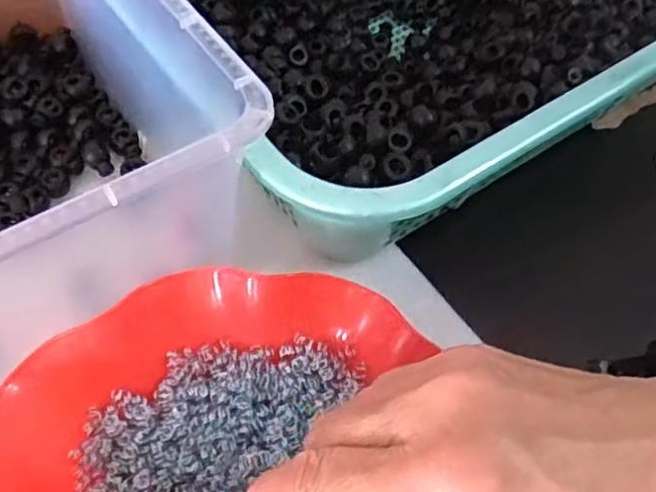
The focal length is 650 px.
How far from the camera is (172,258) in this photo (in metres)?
0.37

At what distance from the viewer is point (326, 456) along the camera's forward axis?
180mm

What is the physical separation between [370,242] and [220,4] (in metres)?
0.20

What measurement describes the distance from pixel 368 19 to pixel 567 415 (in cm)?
38.6

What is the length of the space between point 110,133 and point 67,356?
0.590ft

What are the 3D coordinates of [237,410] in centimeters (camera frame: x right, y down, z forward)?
(-4.1, 7.6, 29.6)

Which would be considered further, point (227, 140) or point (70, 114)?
point (70, 114)

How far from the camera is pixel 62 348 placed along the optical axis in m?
0.28

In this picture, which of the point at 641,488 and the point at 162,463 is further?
the point at 162,463

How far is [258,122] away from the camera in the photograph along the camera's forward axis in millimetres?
253

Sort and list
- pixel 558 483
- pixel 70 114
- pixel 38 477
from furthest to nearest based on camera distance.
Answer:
pixel 70 114
pixel 38 477
pixel 558 483

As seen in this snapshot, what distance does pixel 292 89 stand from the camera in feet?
1.32

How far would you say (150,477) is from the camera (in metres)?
0.29

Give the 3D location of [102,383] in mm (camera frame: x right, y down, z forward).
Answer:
(-103, 63, 296)

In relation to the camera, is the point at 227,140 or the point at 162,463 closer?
the point at 227,140

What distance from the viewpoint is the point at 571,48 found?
42.1 centimetres

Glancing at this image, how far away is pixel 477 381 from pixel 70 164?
12.54 inches

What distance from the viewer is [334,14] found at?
48.6 cm

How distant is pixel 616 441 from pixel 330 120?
245mm

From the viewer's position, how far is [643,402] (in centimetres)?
18.2

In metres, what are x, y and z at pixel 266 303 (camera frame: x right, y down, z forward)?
(-0.029, 0.028, 0.309)

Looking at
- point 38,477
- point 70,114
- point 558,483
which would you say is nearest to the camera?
point 558,483

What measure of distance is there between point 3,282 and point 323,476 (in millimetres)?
241
